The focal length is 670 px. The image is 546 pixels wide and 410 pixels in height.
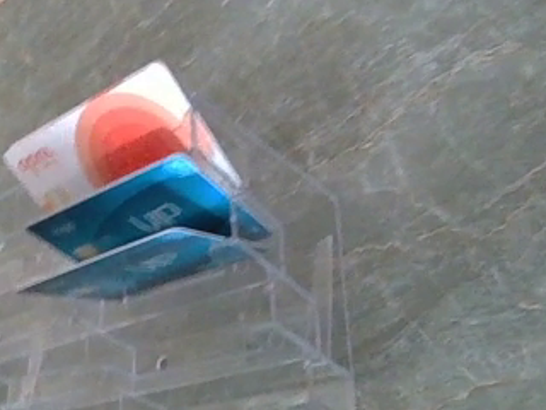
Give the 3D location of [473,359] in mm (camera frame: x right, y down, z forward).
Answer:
(71, 55, 242)

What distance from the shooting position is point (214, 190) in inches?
9.24

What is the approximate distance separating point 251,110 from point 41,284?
0.150 meters

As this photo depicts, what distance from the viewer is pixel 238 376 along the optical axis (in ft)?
0.972

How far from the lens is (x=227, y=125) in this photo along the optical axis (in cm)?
35.9

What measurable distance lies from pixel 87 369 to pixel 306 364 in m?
0.122

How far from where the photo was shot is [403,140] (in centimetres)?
29.4

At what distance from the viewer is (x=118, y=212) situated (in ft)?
0.814

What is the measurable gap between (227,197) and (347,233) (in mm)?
75

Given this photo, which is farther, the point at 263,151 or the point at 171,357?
the point at 263,151

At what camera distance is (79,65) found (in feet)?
1.588

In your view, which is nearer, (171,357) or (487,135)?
(487,135)

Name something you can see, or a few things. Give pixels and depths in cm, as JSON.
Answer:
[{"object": "rack", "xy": [169, 352], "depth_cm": 31.1}]

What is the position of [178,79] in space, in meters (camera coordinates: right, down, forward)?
(-0.058, -0.076, 0.406)

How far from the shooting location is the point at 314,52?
346 mm

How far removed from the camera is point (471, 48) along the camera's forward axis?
0.955ft

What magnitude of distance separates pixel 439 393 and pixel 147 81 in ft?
0.499

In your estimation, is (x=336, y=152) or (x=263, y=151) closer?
(x=336, y=152)
